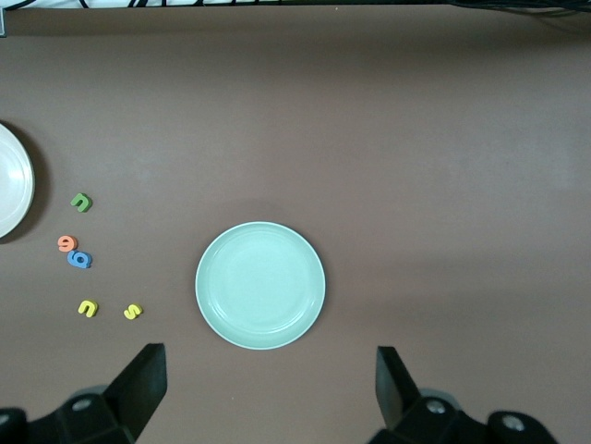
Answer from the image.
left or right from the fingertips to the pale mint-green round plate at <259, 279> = left
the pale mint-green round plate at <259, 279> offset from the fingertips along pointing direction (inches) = 16
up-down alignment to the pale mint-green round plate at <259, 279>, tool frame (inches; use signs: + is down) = 3
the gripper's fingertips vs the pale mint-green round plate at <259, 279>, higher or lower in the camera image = lower
